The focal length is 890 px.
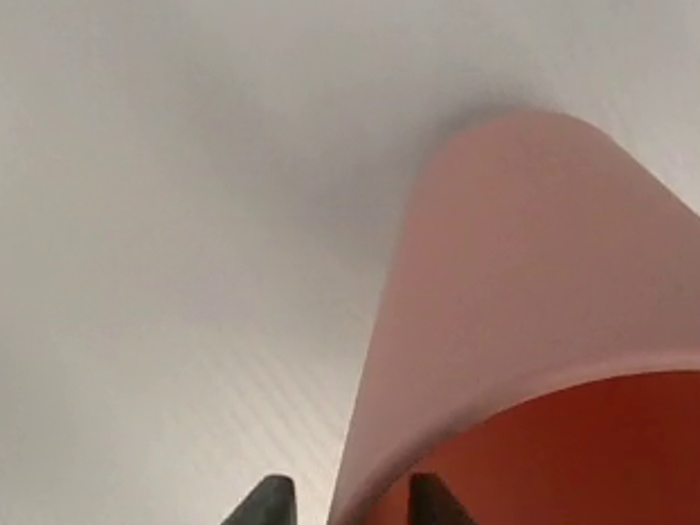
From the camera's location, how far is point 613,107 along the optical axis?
231 mm

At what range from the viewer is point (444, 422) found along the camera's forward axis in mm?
100

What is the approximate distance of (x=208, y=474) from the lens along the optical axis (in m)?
0.24

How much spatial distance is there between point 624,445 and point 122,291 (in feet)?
0.44

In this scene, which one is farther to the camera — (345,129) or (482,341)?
(345,129)

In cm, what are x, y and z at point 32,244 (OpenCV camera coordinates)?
(-8.4, -0.4, 23.8)

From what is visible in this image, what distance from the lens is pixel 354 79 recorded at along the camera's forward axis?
0.23 metres

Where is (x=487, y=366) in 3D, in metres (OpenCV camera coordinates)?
(0.017, 0.013, 0.106)

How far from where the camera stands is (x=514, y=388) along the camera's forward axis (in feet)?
0.32

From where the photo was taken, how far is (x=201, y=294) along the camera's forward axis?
23.9 cm

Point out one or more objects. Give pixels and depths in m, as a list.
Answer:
- red cup (642, 339): 0.097 m

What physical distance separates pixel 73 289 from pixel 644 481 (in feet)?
0.51

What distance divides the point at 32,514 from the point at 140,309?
0.07m

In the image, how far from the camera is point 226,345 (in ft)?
0.79

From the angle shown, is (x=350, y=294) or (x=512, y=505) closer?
(x=512, y=505)

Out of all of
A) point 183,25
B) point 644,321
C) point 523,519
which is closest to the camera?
point 644,321

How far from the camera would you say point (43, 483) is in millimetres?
246

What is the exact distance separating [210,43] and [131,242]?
55mm
